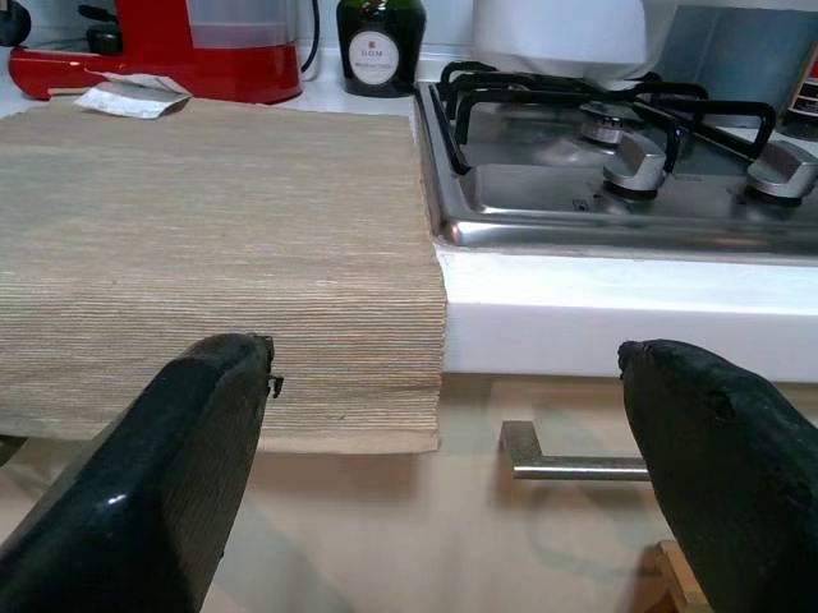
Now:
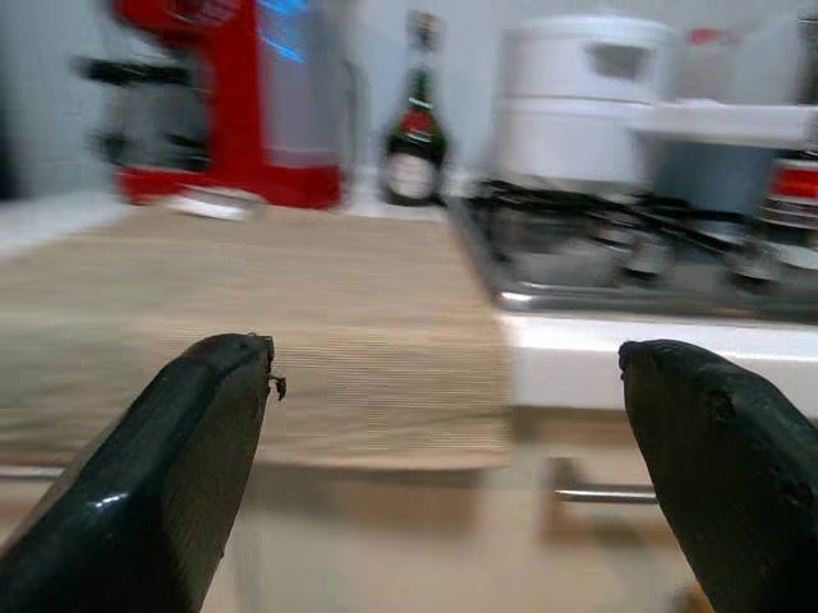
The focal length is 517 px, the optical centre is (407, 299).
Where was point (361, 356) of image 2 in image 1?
[250, 319]
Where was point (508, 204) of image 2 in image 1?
[484, 95]
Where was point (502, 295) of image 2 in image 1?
[454, 224]
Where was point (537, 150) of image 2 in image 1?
[522, 22]
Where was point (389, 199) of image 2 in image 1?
[349, 88]
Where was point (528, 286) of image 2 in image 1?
[488, 212]
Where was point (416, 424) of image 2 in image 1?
[329, 400]
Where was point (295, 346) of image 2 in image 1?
[162, 307]
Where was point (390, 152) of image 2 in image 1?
[351, 28]
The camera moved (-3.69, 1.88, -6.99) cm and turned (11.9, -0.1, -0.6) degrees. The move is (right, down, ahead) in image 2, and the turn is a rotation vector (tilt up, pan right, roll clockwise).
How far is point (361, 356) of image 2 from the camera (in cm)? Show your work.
In image 1: (250, 319)
Lens distortion: small
Without the rotation = (250, 319) rotated by (-11.9, 0.1, 0.6) degrees = (246, 427)
Parallax in x = 246 - 361 = -115 px
Pixels from centre = 246 - 407 = -161 px
Depth = (focal length * move right - pixels from centre * move ahead) / parallax = (517 * (-3.69) - (-161) * (-6.99)) / (-115) = (-1907.73 - 1125.39) / (-115) = -3033.12 / (-115) = 26.4 cm
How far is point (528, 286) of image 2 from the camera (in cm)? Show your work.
In image 1: (488, 212)
Lens distortion: small
Without the rotation = (488, 212) rotated by (-11.9, 0.1, 0.6) degrees = (488, 321)
Parallax in x = 488 - 528 = -40 px
Pixels from centre = 488 - 407 = 81 px
Depth = (focal length * move right - pixels from centre * move ahead) / parallax = (517 * (-3.69) - 81 * (-6.99)) / (-40) = (-1907.73 - (-566.19)) / (-40) = -1341.54 / (-40) = 33.5 cm
